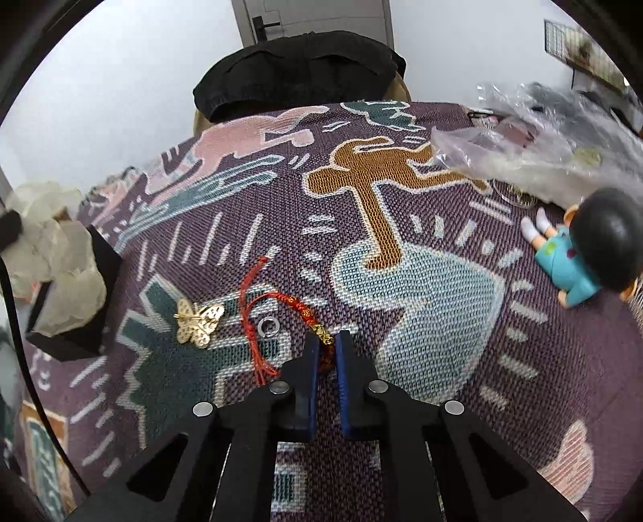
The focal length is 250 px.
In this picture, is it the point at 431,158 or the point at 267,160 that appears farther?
the point at 267,160

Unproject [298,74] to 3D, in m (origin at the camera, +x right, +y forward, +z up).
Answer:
(-0.060, 0.410, 0.447)

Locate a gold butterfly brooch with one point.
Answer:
[199, 321]

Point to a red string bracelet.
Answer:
[305, 313]

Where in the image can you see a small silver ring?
(269, 325)

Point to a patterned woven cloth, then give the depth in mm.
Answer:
(442,288), 138 mm

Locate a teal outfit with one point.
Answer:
(576,258)

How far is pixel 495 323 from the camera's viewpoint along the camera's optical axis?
0.387 ft

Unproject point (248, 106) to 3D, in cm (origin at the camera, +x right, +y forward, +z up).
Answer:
(-17.0, 43.6, 37.9)

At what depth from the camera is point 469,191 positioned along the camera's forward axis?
0.610 feet

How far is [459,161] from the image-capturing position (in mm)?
181

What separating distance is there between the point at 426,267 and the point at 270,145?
0.847ft

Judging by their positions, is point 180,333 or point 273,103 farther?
point 273,103

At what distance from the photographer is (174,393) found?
0.121m

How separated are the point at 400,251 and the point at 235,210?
5.96 inches

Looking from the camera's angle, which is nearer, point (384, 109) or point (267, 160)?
point (267, 160)

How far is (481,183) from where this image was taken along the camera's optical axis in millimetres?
192

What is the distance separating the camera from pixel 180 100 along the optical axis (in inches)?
41.76

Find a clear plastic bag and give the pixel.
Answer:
[522, 145]

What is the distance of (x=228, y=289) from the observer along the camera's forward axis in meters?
0.162

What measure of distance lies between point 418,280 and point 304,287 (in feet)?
0.231

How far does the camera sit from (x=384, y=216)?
0.181 meters

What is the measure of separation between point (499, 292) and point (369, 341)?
0.091 metres
